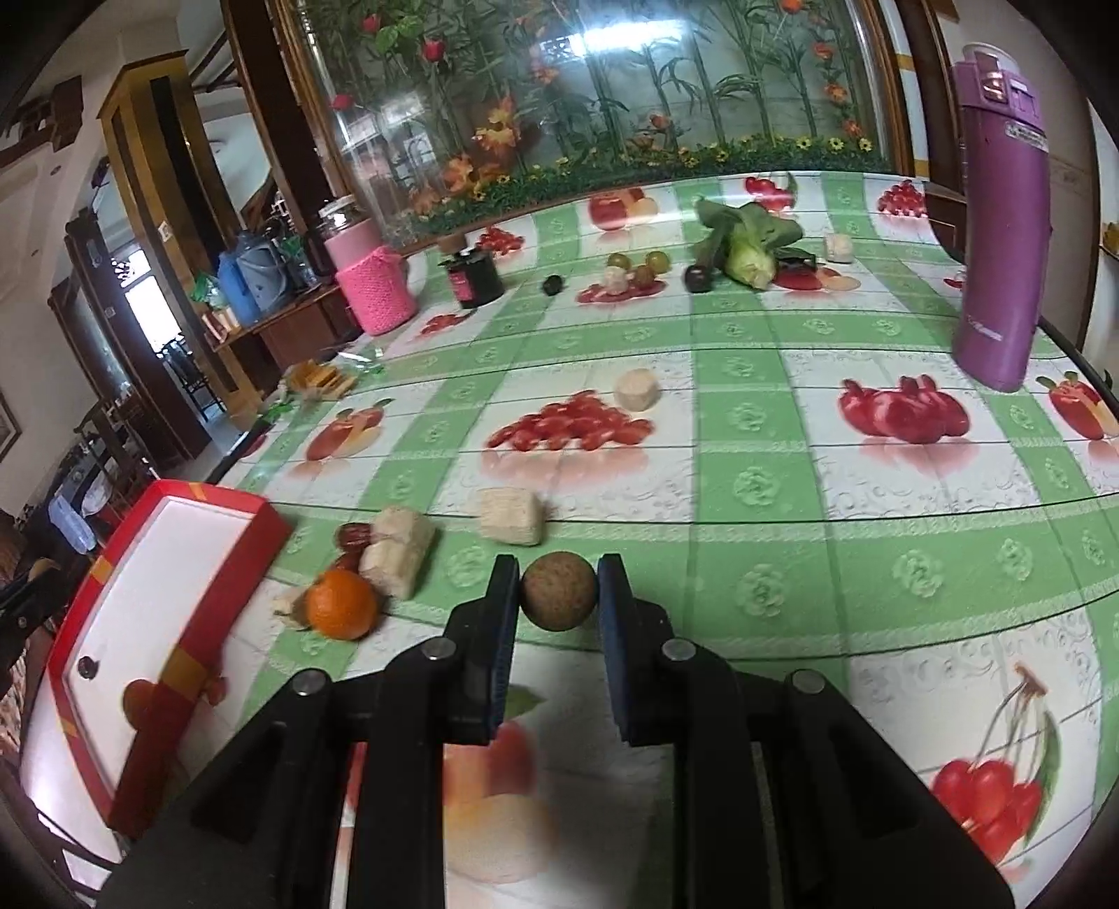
Set the gripper width for the beige chunk at pixel (510, 516): how wide is it?
Answer:
about 2.8 centimeters
If I'm looking through this camera, how far away is the beige chunk at pixel (510, 516)?
Answer:
about 17.7 centimeters
